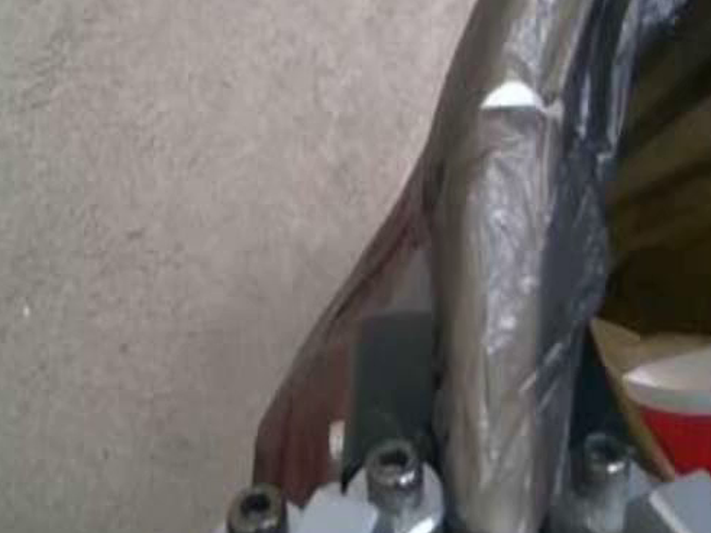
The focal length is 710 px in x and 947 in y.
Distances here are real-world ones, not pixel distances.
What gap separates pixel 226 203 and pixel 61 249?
0.090 meters

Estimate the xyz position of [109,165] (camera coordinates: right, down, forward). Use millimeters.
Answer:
(-137, -42, 405)

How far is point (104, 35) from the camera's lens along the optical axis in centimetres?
41.8

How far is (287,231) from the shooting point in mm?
409

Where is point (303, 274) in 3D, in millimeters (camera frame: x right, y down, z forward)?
(-29, 4, 405)

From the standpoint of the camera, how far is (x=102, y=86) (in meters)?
0.412

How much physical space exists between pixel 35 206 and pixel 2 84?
5.8cm

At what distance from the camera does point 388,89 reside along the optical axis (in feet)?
1.412

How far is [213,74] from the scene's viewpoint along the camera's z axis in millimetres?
421

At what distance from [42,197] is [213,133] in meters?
0.096

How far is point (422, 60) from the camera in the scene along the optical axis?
0.436 meters

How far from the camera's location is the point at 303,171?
1.369ft

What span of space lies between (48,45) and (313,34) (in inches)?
5.97

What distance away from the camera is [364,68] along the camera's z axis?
1.413ft

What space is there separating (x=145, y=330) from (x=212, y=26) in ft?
0.464

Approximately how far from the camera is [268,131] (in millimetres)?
419

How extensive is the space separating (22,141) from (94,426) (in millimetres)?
128

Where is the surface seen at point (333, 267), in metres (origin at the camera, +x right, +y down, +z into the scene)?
(-0.012, 0.001, 0.410)
